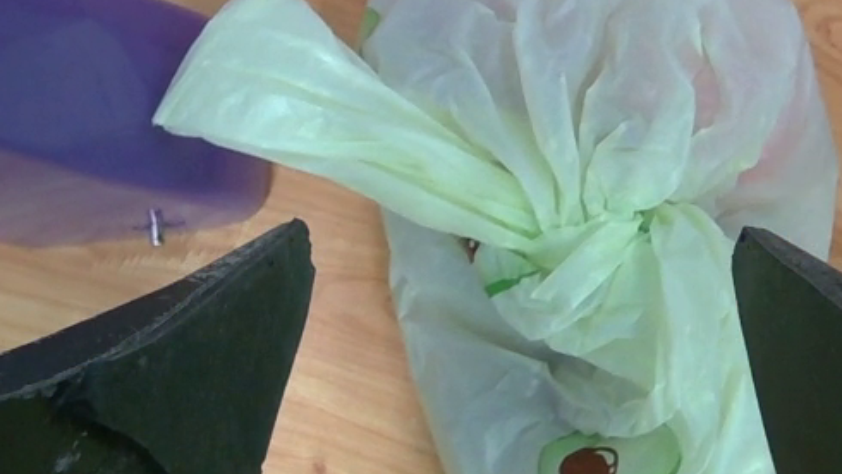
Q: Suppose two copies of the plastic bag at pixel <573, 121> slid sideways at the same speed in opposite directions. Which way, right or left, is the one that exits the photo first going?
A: Right.
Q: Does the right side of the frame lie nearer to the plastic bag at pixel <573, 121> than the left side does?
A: Yes.
